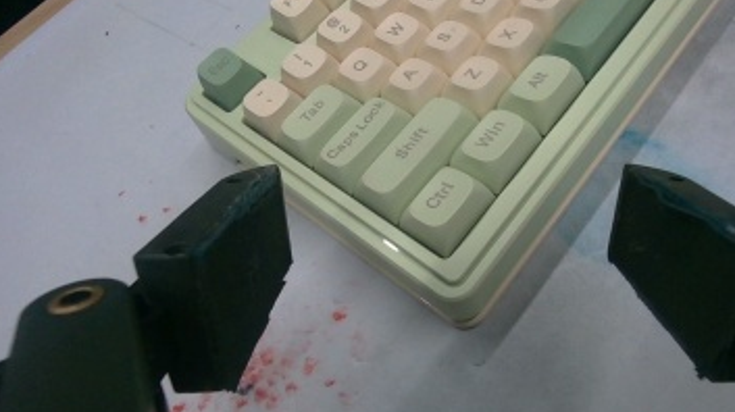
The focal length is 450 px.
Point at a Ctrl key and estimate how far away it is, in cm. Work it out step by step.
Location: (446, 209)
Opposite edges: (420, 242), (471, 177)
Span in the image = √((471 − 420)² + (242 − 177)²) = 83 px
Real span ≈ 2.3 cm
Distance from the camera = focal length × real span ÷ span in the image = 450 × 2.3 ÷ 83 = 12.5 cm
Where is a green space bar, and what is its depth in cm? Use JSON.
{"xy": [594, 30], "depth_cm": 13.6}
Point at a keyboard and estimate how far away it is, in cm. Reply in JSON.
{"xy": [434, 92], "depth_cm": 14.5}
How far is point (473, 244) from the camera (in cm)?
12.1
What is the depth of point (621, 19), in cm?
13.9
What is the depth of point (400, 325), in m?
0.139
